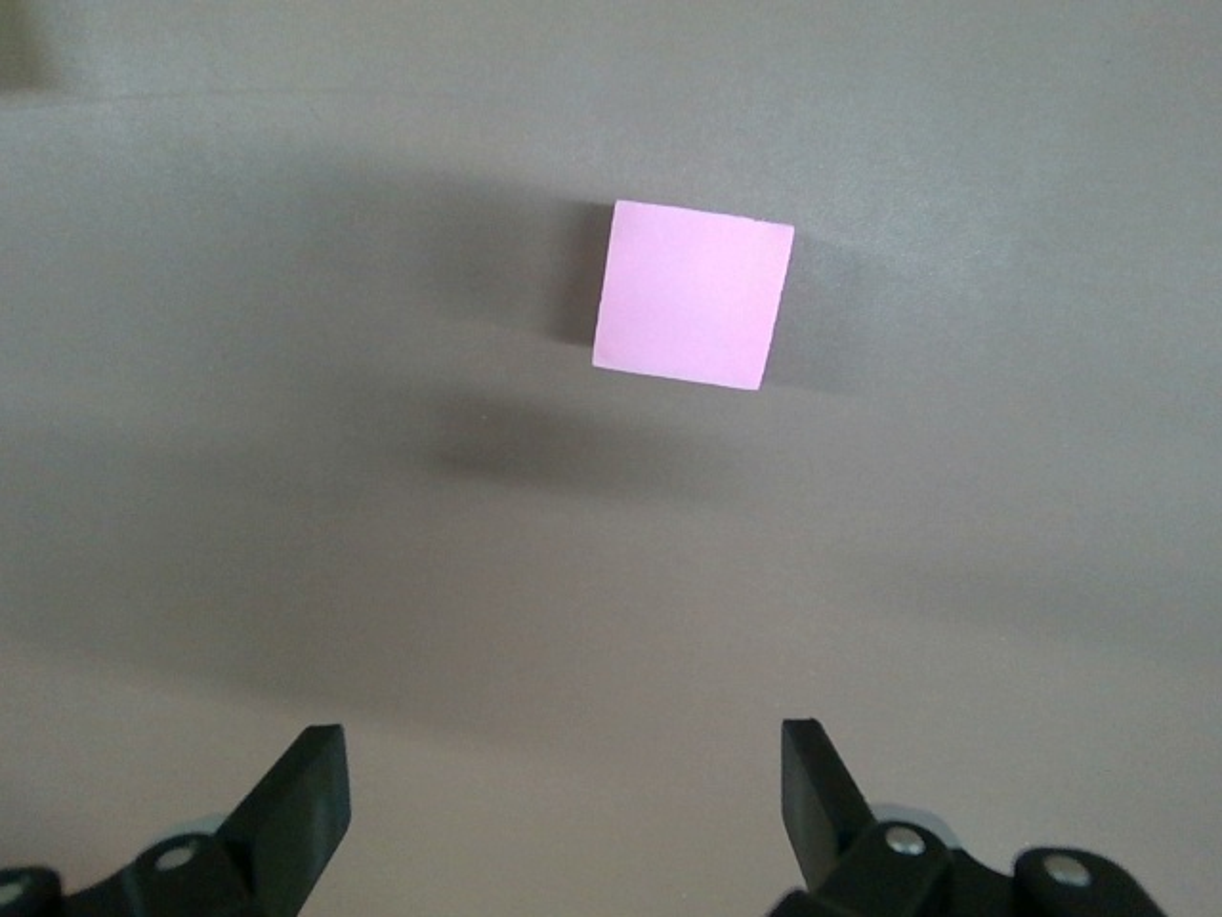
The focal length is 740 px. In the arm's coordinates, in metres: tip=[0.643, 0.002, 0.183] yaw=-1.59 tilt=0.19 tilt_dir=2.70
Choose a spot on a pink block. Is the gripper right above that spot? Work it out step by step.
Pink block: at (694, 281)
Going straight down, the gripper lands at: (620, 473)
Error right in the image ≈ 0.030 m
Error up in the image ≈ 0.090 m
Image right, in the arm's axes = (cos(yaw), sin(yaw)) = (cos(-1.59), sin(-1.59)) = (-0.019, -1.000)
Image up, in the arm's axes = (-sin(yaw), cos(yaw)) = (1.000, -0.019)
Move = error right · image right + error up · image up = 0.030 · (-0.019, -1.000) + 0.090 · (1.000, -0.019) = (0.089, -0.032) m
Target = tip + move = (0.643, 0.002) + (0.089, -0.032) = (0.732, -0.030) m
Distance to move = √(0.089² + (-0.032)²) = 0.095 m
Lined up (within 0.02 m)? 0.095 ≥ 0.02, so no
